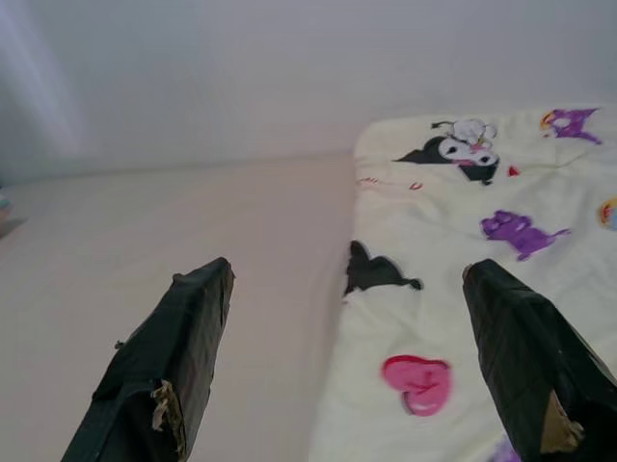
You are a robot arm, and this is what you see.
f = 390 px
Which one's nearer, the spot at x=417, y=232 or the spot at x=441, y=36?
the spot at x=417, y=232
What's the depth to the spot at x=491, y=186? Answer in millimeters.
678mm
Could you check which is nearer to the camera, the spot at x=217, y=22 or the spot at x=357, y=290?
the spot at x=357, y=290
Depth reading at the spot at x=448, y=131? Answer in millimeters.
843mm
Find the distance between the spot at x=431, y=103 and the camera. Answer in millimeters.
912mm
